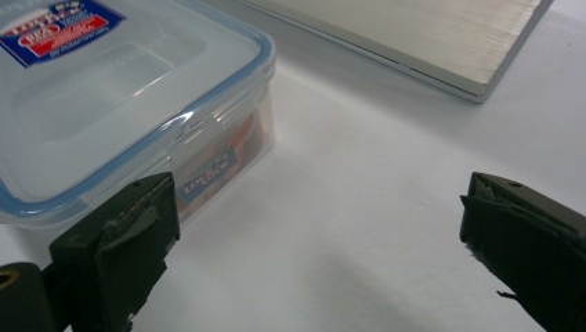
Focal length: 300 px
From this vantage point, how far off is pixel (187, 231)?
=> Roughly 16.1 centimetres.
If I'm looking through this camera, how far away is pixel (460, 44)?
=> 21.9 centimetres from the camera.
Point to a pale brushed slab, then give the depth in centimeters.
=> (416, 42), 22.4 centimetres
